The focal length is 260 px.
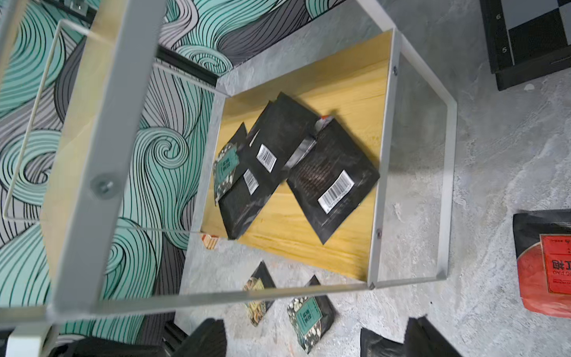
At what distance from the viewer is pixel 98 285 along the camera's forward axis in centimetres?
9.0

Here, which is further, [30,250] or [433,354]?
[30,250]

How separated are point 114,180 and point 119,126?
0.056 ft

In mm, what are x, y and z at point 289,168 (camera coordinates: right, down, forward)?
(6, -10, 270)

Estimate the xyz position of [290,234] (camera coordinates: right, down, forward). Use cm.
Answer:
(0.7, 5.0, 25.4)

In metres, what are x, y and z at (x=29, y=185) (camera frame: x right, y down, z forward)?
(-0.569, 0.016, 0.647)

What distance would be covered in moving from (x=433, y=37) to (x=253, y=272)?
48.4 cm

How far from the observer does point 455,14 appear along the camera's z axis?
33.3 cm

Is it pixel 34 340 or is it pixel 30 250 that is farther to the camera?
pixel 30 250

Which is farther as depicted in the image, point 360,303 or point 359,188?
point 360,303

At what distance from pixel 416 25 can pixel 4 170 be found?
85.2 cm

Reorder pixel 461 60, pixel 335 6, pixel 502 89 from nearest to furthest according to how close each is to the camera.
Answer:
pixel 502 89
pixel 461 60
pixel 335 6

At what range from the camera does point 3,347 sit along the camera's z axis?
224 mm

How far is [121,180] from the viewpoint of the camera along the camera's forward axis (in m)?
0.094

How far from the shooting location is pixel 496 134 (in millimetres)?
275

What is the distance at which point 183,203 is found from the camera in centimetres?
84.3

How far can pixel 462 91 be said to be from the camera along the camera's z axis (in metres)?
0.310

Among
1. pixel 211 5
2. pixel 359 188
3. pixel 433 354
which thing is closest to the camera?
pixel 433 354

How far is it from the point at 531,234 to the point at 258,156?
0.289 meters

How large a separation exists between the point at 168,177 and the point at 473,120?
78.2 centimetres

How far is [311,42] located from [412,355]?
55.1cm

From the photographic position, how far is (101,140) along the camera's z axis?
0.299ft

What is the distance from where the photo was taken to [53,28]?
686 mm
